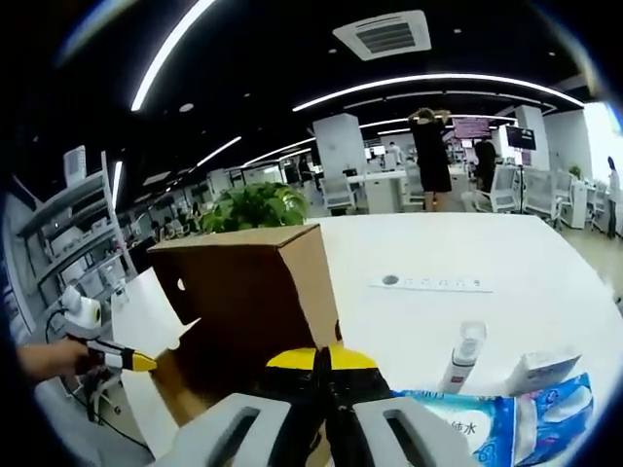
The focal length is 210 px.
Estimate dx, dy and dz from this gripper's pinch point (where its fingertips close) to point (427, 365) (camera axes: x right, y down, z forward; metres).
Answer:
(0.147, 0.115, 0.112)

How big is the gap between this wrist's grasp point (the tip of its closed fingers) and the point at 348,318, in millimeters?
276

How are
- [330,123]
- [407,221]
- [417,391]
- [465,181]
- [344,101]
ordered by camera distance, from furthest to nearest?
[330,123]
[344,101]
[465,181]
[407,221]
[417,391]

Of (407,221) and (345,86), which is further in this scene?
(345,86)

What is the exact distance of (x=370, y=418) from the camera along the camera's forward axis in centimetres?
4.6

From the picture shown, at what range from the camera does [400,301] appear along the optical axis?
39.3 cm

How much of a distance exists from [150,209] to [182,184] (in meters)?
1.25

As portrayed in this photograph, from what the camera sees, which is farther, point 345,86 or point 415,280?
point 345,86

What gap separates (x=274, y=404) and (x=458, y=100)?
6422 millimetres

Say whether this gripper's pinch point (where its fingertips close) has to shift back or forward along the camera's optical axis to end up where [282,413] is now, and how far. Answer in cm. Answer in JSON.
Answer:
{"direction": "back", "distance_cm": 7.9}

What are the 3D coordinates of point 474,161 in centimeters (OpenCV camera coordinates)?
(227.1, -129.9, 220.8)

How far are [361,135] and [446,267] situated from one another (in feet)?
19.25

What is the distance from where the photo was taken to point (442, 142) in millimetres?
1871

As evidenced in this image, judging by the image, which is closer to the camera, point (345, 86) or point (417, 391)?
point (417, 391)

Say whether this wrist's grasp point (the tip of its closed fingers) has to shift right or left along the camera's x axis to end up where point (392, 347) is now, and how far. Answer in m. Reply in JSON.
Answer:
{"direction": "right", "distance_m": 0.106}

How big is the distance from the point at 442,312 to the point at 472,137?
3218mm

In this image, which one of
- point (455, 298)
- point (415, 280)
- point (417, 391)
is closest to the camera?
point (417, 391)

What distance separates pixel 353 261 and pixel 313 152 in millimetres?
5575

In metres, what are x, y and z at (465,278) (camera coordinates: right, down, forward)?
(0.337, 0.067, 0.389)

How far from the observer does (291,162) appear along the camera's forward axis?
17.587ft

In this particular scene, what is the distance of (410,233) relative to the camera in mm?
709

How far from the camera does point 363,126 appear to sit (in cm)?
523.9

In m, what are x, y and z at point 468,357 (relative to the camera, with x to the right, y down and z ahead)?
(0.148, 0.108, 0.146)

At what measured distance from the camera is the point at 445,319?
1.017 ft

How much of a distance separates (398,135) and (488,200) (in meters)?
4.30

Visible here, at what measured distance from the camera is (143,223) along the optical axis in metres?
4.22

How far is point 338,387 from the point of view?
67 millimetres
